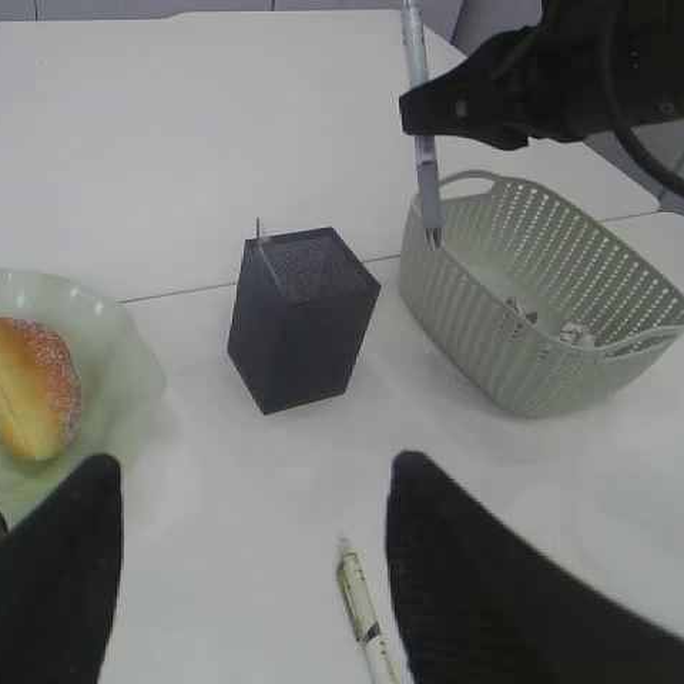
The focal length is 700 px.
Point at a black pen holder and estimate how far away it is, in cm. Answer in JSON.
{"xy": [305, 298], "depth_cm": 44.5}
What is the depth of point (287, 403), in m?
0.514
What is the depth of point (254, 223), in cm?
69.2
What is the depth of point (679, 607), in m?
0.442
